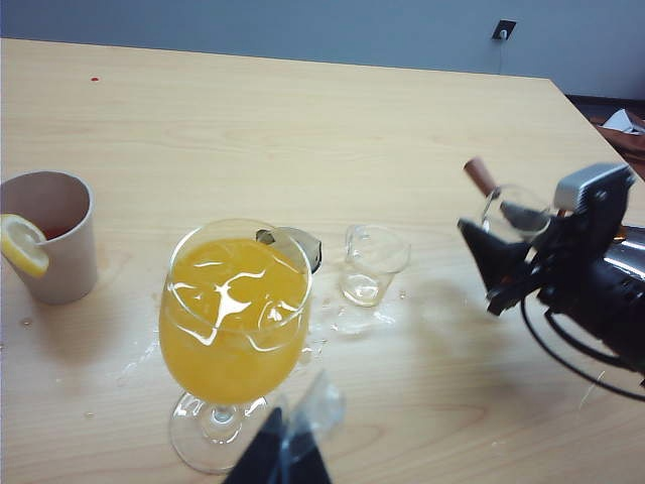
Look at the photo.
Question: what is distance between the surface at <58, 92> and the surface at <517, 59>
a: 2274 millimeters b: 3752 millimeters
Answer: a

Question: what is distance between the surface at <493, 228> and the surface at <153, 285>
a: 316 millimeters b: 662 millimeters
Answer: a

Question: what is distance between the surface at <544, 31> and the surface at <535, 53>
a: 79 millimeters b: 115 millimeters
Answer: b

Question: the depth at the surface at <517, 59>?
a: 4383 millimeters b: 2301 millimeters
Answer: b

